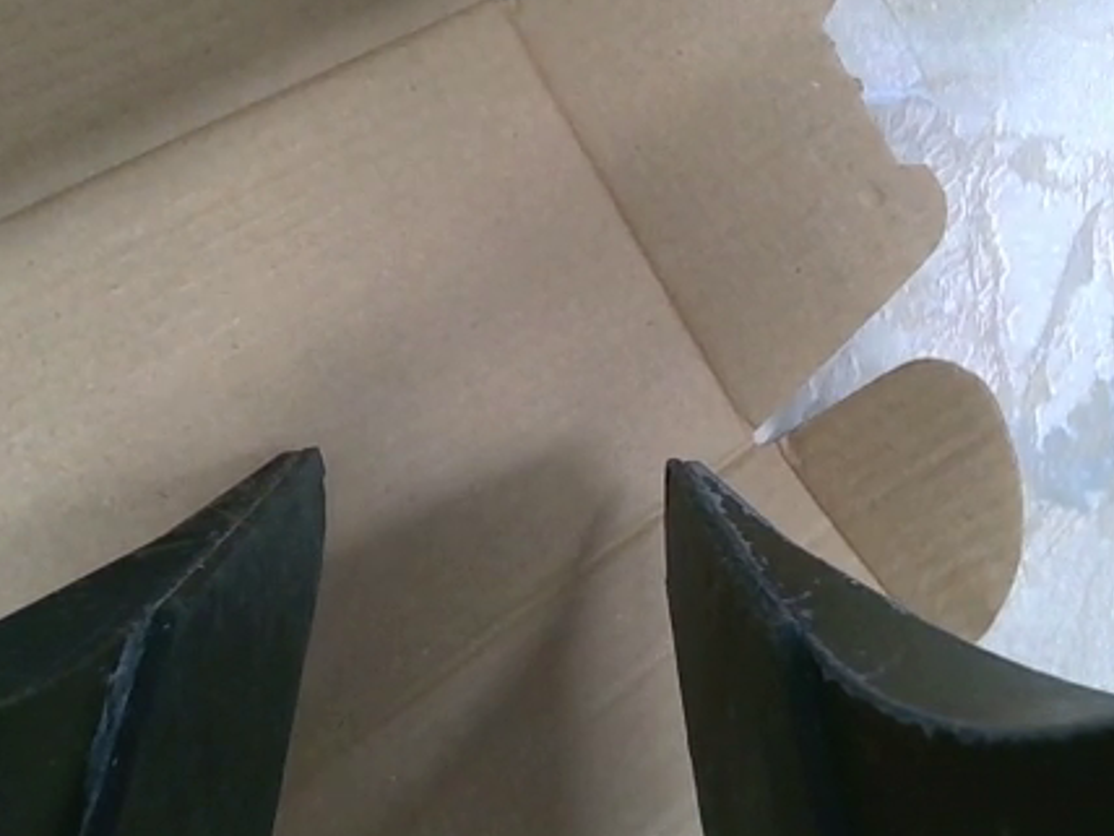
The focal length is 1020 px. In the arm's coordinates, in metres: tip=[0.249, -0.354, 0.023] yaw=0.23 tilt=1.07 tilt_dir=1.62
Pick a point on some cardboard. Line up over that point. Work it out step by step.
Cardboard: pixel (141, 157)
Where the gripper would land: (469, 485)
Error right in the picture ≈ -0.051 m
Error up in the picture ≈ 0.048 m
Picture right, in the arm's axes = (cos(yaw), sin(yaw)) = (cos(0.23), sin(0.23)) = (0.974, 0.228)
Picture up, in the arm's axes = (-sin(yaw), cos(yaw)) = (-0.228, 0.974)
Move = error right · picture right + error up · picture up = -0.051 · (0.974, 0.228) + 0.048 · (-0.228, 0.974) = (-0.061, 0.035) m
Goal = tip + move = (0.249, -0.354) + (-0.061, 0.035) = (0.188, -0.319) m
Length of the move = √((-0.061)² + 0.035²) = 0.070 m
Lined up before the move (within 0.02 m)? 0.070 ≥ 0.02, so no
